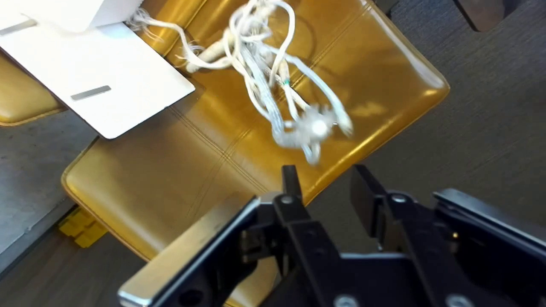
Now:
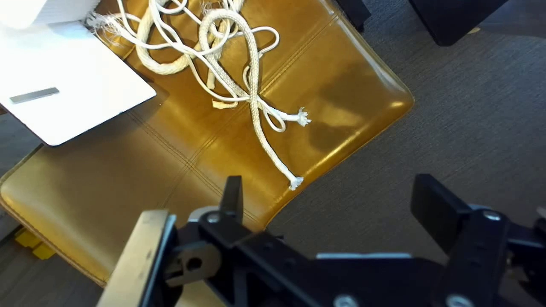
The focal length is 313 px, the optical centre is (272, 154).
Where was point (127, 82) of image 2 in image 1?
[168, 78]
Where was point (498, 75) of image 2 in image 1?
[534, 59]
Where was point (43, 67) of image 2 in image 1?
[95, 66]
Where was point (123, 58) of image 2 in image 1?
[163, 56]
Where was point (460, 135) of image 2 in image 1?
[493, 123]
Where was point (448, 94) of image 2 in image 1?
[480, 81]
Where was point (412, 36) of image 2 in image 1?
[441, 21]
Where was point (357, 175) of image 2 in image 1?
[384, 165]
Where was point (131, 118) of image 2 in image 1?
[171, 112]
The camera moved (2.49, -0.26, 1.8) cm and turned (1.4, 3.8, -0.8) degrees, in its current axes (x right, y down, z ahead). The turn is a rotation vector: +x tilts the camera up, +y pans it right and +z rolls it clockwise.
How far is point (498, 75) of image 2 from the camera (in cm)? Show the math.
In image 1: (534, 59)
Lens distortion: small
Corrected for the turn = (534, 59) rotated by (-1.4, -3.8, 0.8) degrees = (500, 75)
Disparity in x = 500 - 498 = 2 px, too small to triangulate
Estimated depth ≈ 133.4 cm
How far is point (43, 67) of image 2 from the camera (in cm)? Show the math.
In image 1: (95, 66)
Lens distortion: small
Corrected for the turn = (95, 66) rotated by (-1.4, -3.8, 0.8) degrees = (69, 68)
Disparity in x = 69 - 43 = 26 px
Pixels from centre = 69 - 272 = -203 px
Depth = (focal length · move right - pixels from centre · move ahead) / disparity = (313 · 2.49 - (-203) · 1.8) / 26 = (779.37 - (-365.4)) / 26 = 1144.77 / 26 = 44.0 cm
